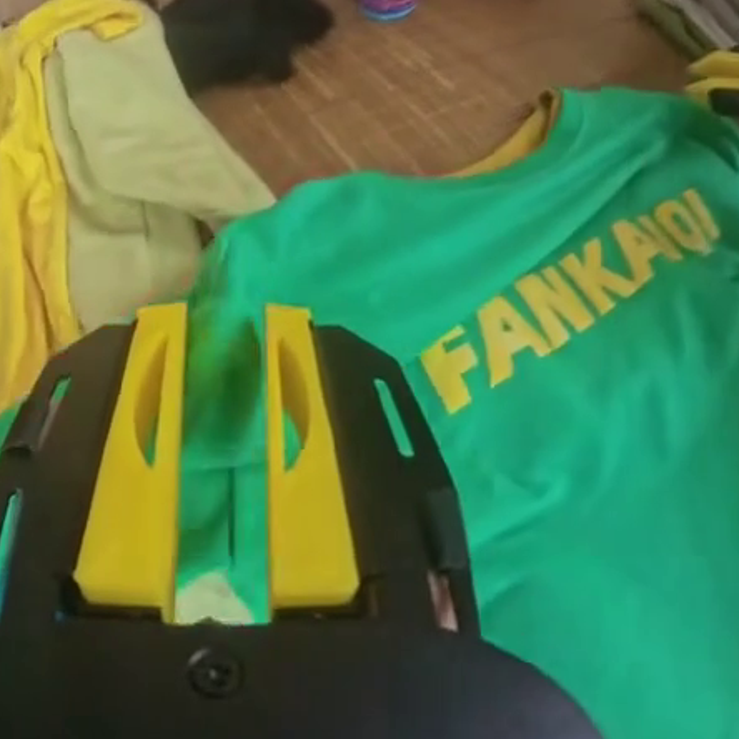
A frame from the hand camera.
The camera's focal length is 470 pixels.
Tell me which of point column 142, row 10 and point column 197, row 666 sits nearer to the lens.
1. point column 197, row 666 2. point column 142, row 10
1.

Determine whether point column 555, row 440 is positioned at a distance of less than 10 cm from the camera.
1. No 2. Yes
1.

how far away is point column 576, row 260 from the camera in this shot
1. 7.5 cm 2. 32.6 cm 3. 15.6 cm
2.

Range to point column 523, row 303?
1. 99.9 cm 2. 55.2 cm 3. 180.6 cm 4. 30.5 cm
4.

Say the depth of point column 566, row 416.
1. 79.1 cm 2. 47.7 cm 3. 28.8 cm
3.

